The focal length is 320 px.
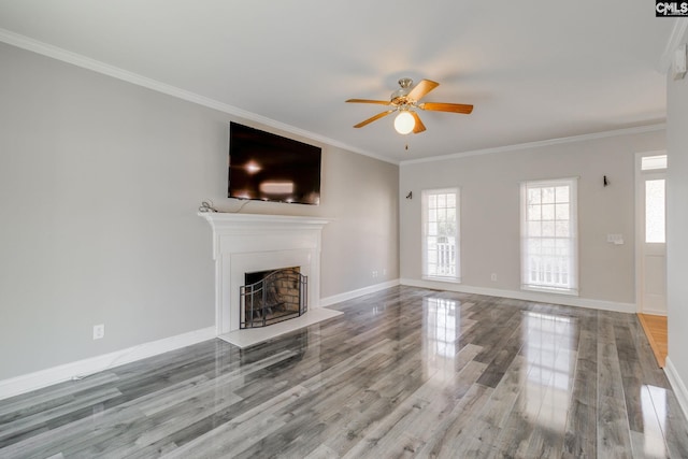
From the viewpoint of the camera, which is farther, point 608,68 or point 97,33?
point 608,68

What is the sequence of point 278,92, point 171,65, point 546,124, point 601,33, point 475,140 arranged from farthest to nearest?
1. point 475,140
2. point 546,124
3. point 278,92
4. point 171,65
5. point 601,33

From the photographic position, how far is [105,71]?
2898 mm

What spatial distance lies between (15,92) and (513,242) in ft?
21.3

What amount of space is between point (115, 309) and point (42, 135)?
5.18ft

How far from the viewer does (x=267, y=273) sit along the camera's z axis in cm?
421

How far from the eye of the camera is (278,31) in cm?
239

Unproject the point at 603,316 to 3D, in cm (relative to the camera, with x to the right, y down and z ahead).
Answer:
(367, 123, 451)

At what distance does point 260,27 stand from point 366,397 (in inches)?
112

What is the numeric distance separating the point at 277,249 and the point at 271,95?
6.39 feet

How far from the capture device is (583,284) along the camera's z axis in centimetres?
503

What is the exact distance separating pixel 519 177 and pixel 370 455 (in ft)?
17.2

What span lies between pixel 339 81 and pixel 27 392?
12.2 ft

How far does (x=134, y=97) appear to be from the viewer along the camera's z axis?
309 centimetres

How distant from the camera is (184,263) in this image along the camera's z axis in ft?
11.3

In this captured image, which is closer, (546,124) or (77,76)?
(77,76)

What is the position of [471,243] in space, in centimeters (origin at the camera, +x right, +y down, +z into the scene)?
(242, 27, 607)

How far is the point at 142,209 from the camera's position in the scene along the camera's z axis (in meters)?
3.12

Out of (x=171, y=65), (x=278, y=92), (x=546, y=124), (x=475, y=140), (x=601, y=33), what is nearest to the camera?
(x=601, y=33)

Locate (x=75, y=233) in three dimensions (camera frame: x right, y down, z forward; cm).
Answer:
(-231, 4, 274)

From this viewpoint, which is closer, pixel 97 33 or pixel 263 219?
pixel 97 33

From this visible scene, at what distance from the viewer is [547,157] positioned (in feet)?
17.4

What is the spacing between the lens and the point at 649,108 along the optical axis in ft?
12.6
